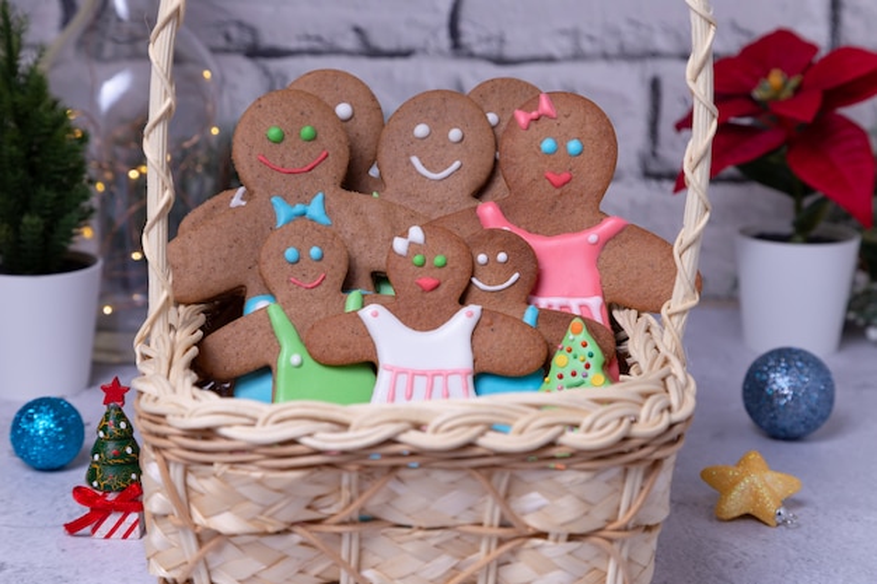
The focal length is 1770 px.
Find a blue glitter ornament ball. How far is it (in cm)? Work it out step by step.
Location: (789, 392)
Edges: (750, 369), (827, 418)
Size in pixels = √((827 − 750)² + (418 − 369)²) = 91 px
Actual size ≈ 4.2 cm
Depth = focal length × actual size ÷ size in pixels = 1770 × 4.2 ÷ 91 = 81.7 cm
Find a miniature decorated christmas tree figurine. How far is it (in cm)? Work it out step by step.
Location: (112, 475)
Edges: (108, 538), (118, 378)
Size in pixels = √((118 − 108)² + (538 − 378)²) = 160 px
Actual size ≈ 6.7 cm
Depth = focal length × actual size ÷ size in pixels = 1770 × 6.7 ÷ 160 = 74.1 cm
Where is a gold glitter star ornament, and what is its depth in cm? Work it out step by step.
Location: (750, 489)
Edges: (701, 476), (796, 492)
Size in pixels = √((796 − 701)² + (492 − 476)²) = 96 px
Actual size ≈ 4.1 cm
Depth = focal length × actual size ÷ size in pixels = 1770 × 4.1 ÷ 96 = 75.6 cm
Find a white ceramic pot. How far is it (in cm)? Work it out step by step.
Location: (795, 289)
Edges: (755, 350), (838, 226)
Size in pixels = √((838 − 755)² + (350 − 226)²) = 149 px
Actual size ≈ 8.0 cm
Depth = focal length × actual size ÷ size in pixels = 1770 × 8.0 ÷ 149 = 95.0 cm
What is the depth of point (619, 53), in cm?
100.1
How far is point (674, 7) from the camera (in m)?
0.994
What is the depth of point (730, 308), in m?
1.044
